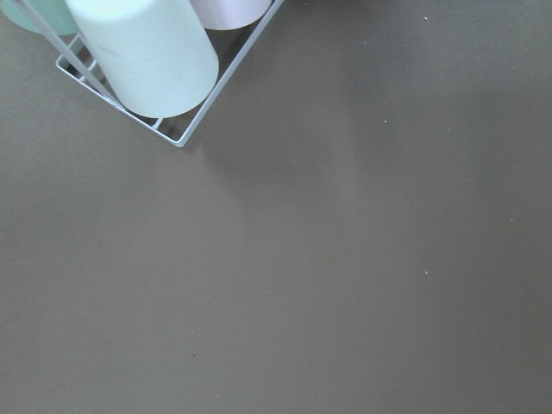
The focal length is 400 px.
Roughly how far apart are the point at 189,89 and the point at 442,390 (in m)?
0.316

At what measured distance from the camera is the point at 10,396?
1.081ft

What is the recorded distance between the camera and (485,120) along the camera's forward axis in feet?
1.221

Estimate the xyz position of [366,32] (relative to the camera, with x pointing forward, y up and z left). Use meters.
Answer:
(0.379, 0.167, -0.085)

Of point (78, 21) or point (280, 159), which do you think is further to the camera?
point (280, 159)

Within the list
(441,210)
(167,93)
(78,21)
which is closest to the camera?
(78,21)

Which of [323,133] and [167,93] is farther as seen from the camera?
[323,133]

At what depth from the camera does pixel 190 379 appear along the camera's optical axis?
336mm

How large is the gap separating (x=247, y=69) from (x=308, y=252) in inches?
6.95

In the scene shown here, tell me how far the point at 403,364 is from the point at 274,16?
33.4cm

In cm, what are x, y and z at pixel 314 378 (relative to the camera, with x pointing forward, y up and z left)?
(34.0, -14.3, -3.2)

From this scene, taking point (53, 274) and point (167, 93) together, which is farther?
point (53, 274)

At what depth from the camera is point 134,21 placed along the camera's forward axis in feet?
0.684

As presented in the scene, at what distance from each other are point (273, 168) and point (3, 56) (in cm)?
26.7

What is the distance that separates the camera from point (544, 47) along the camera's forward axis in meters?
0.383

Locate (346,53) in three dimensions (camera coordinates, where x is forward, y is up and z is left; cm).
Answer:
(37.5, 14.5, -6.5)

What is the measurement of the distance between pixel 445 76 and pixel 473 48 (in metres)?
0.040

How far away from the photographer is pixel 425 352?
0.345 metres

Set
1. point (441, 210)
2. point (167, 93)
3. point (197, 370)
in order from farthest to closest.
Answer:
point (441, 210) → point (197, 370) → point (167, 93)

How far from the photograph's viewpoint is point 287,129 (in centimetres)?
36.4

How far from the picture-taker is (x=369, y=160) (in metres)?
0.363

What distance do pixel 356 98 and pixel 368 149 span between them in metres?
0.049

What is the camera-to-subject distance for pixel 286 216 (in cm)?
35.5
